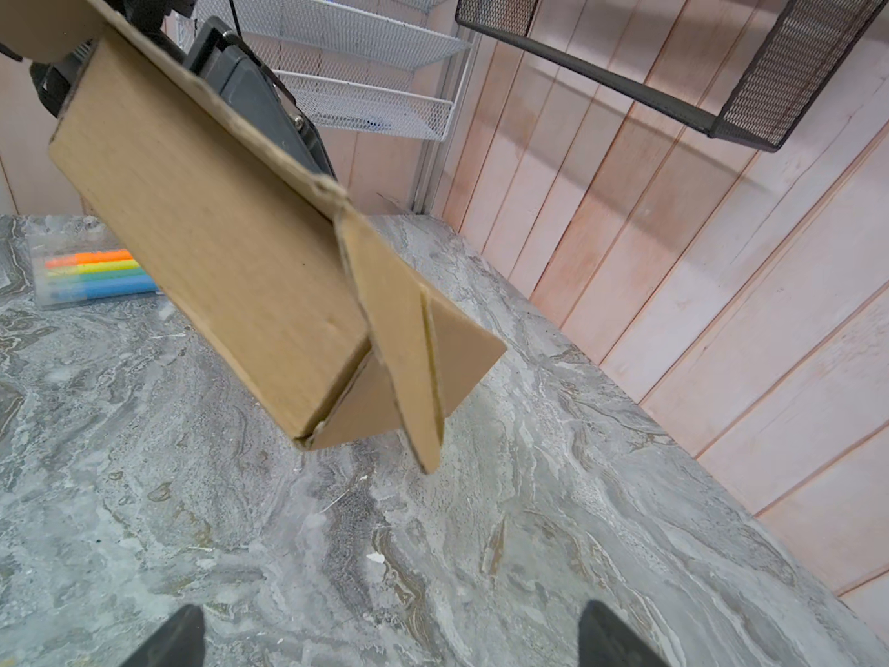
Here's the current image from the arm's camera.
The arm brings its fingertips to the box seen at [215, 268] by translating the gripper 49 mm to the left, 57 mm up and 66 mm forward.
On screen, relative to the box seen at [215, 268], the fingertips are lower.
